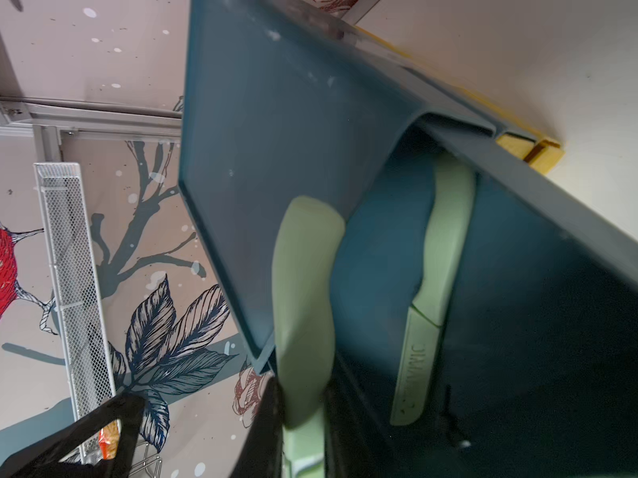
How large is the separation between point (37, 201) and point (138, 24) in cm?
32.4

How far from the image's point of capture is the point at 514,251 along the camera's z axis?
0.125 m

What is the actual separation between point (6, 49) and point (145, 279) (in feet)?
1.238

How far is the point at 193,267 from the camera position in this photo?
0.581 meters

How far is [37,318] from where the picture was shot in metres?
0.412

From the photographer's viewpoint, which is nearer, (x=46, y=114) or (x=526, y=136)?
(x=526, y=136)

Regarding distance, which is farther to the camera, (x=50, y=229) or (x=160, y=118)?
(x=160, y=118)

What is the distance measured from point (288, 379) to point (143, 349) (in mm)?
584

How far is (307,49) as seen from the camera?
110 mm

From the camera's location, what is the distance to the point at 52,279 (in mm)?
403

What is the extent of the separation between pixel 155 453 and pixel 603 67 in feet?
2.661

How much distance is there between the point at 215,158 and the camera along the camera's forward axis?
188 mm

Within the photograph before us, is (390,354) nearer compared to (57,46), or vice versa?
(390,354)

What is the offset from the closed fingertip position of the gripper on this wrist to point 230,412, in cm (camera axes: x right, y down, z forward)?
(-20.3, 32.8, 52.0)

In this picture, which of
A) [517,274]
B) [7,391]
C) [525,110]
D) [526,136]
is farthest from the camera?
[7,391]

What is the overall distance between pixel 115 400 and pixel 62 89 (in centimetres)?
51.9

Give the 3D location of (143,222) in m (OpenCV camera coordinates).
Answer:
(-0.364, -0.033, 0.526)

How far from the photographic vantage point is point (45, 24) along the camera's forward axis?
30.6cm

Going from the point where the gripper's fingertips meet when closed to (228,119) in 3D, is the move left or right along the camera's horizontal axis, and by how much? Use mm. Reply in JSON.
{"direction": "left", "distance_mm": 51}

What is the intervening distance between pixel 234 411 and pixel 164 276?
33.9 centimetres

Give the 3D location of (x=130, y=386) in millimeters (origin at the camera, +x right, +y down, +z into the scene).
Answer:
(-374, 273, 503)

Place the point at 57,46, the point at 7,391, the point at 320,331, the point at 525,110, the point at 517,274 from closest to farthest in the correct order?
1. the point at 320,331
2. the point at 517,274
3. the point at 525,110
4. the point at 57,46
5. the point at 7,391

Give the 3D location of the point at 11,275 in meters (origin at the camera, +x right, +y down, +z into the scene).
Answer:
(-0.500, 0.056, 0.395)

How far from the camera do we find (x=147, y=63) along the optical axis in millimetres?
405

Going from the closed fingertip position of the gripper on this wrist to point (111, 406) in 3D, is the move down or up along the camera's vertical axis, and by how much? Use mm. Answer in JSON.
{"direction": "down", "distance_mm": 28}

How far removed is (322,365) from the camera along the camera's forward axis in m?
0.085

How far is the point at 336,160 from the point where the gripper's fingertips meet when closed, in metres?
0.080
